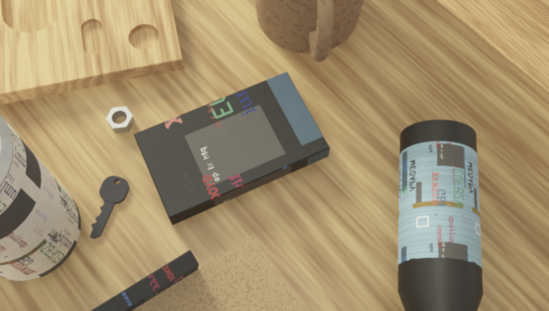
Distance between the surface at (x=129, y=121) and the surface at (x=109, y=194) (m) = 0.053
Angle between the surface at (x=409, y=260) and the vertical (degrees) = 33
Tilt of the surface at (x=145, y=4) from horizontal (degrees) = 0
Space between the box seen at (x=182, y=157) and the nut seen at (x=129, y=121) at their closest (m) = 0.011
